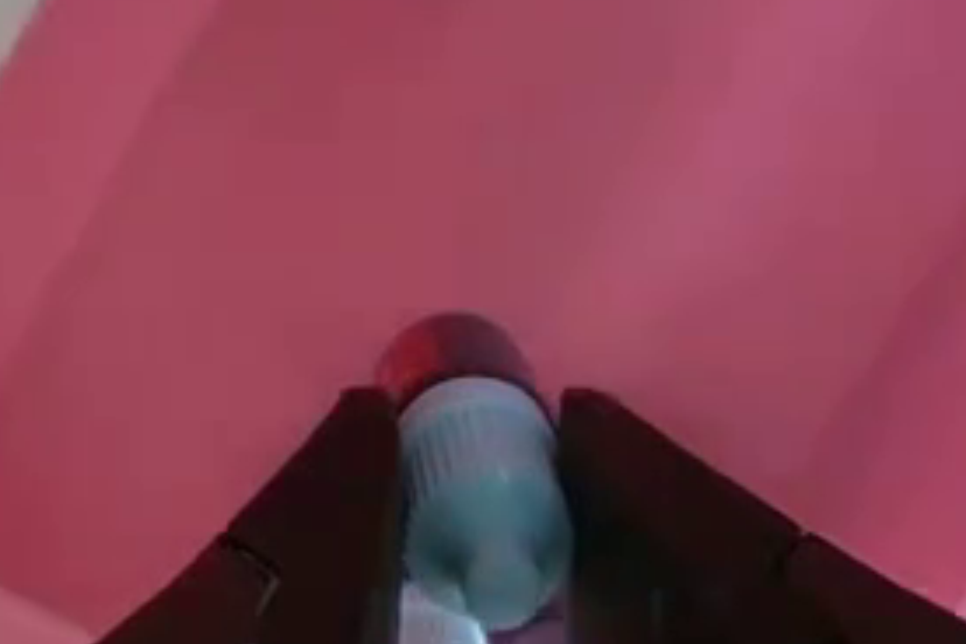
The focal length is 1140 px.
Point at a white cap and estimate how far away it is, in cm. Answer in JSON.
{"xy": [491, 533], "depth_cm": 9.3}
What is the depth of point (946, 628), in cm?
6.4
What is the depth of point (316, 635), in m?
0.063
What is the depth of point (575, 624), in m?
0.093
